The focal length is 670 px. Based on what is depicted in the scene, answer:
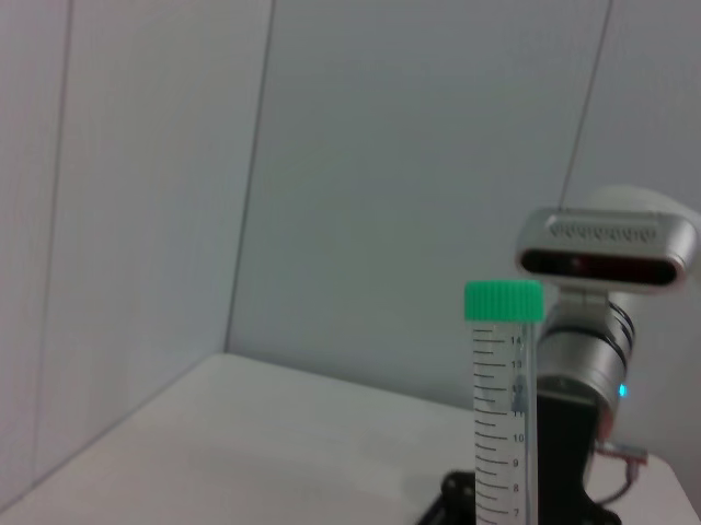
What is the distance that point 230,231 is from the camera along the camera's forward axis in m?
0.832

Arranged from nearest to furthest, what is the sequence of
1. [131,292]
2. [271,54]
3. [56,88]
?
[56,88], [131,292], [271,54]

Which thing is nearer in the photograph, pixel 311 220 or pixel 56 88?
pixel 56 88

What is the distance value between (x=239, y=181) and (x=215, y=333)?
199 millimetres

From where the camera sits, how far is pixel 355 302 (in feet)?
2.811

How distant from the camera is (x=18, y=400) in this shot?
50.5 centimetres

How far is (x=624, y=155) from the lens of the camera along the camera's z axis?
0.762m

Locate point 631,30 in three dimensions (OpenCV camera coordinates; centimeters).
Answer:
(31.4, -25.7, 73.5)

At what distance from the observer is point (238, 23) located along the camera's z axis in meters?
0.727

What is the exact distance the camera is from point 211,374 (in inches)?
32.10

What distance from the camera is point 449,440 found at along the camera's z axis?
2.474 ft

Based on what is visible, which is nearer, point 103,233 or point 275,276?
point 103,233

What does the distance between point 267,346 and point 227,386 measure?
0.116m

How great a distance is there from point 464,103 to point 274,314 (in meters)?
0.360

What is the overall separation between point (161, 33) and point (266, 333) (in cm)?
42.6

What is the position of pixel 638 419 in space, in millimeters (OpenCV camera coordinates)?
(361, 190, 826)

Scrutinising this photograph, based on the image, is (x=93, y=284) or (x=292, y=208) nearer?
(x=93, y=284)

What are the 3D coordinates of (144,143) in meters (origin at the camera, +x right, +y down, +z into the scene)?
(-0.177, -0.108, 0.596)

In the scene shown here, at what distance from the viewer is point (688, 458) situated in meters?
0.824

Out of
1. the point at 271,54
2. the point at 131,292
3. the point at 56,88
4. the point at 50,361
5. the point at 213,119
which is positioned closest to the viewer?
the point at 56,88

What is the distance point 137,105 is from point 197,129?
0.393 ft

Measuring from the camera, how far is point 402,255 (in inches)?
32.78

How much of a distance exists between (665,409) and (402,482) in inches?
14.75
